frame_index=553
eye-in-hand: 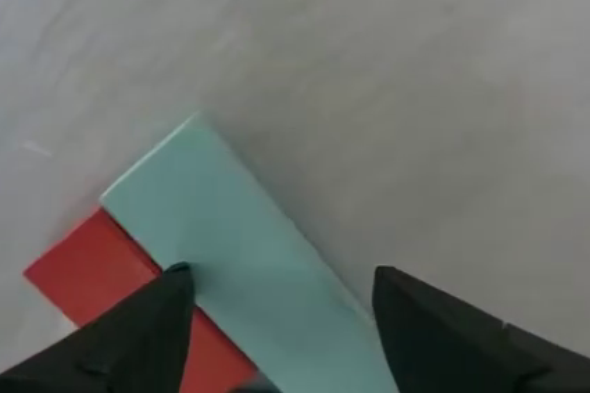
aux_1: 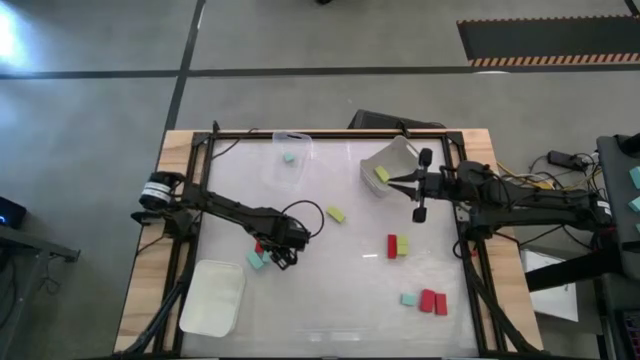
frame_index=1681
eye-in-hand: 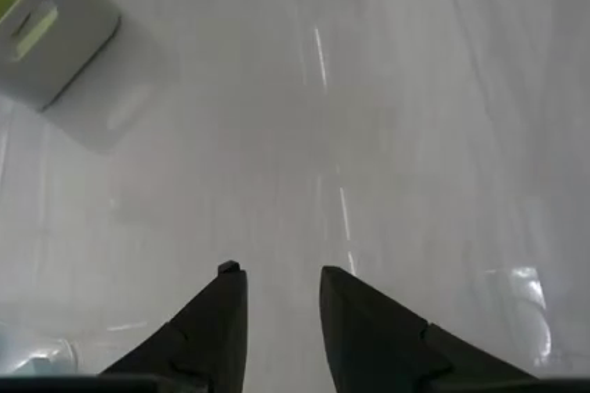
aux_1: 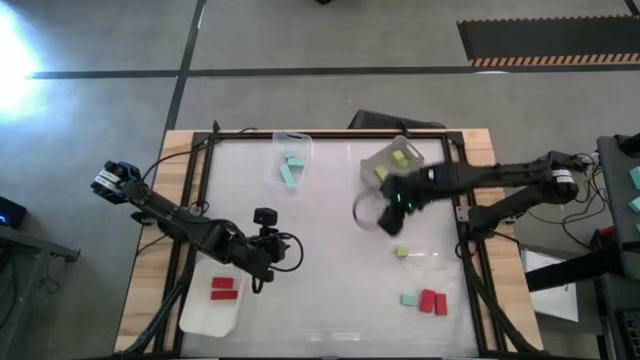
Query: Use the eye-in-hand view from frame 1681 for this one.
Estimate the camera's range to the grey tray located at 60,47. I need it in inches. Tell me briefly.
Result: Approximately 14.8 inches.
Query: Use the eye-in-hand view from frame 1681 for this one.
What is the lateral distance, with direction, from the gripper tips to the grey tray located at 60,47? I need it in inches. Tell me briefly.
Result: 6.5 inches to the left, approximately.
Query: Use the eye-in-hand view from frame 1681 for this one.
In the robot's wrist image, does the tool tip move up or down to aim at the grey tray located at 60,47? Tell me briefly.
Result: Up, toward the grey tray located at 60,47.
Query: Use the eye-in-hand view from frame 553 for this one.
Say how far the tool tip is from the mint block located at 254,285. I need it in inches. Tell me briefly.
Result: Estimated at 0.3 inches.
